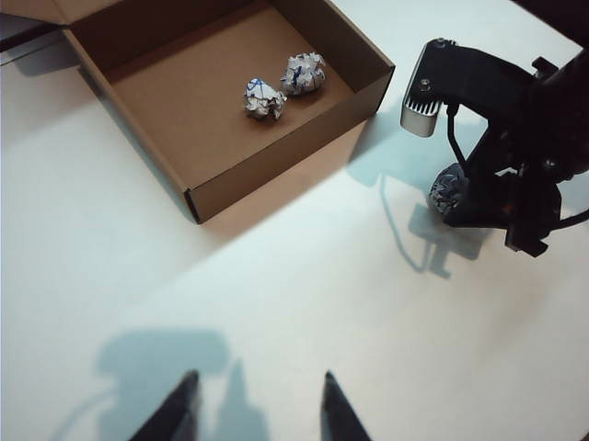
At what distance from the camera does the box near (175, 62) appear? Roughly 0.410 m.
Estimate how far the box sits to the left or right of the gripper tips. Close to 0.118 m to the left.
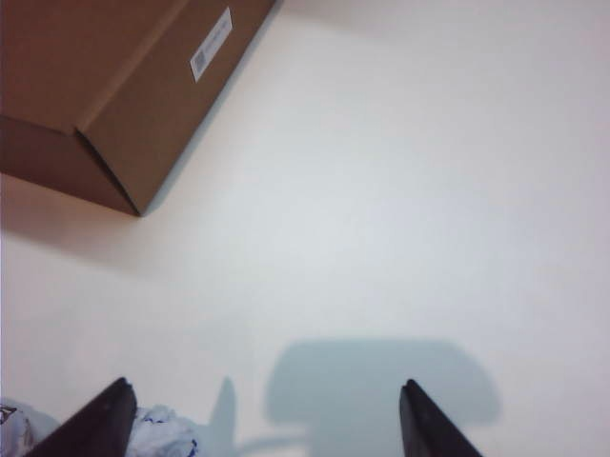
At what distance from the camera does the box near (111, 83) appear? Roughly 0.161 m.
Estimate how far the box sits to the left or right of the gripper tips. Close to 0.067 m to the left.
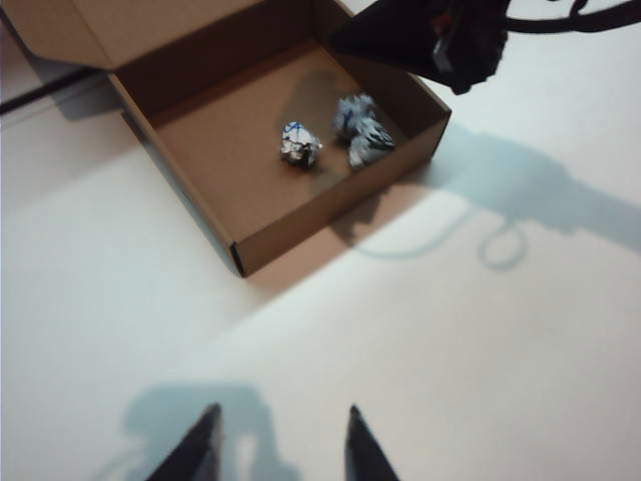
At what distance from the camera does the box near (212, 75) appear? Roughly 0.429 m.
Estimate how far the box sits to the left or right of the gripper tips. Close to 0.104 m to the left.
